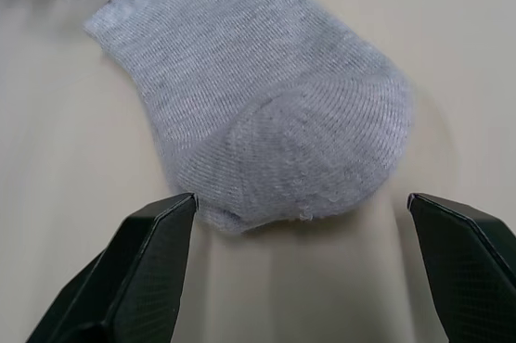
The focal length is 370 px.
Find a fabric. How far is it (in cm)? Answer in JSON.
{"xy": [279, 115], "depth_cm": 9.4}
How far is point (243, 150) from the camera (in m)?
0.098
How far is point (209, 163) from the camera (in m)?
0.108
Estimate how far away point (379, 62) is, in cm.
12.2
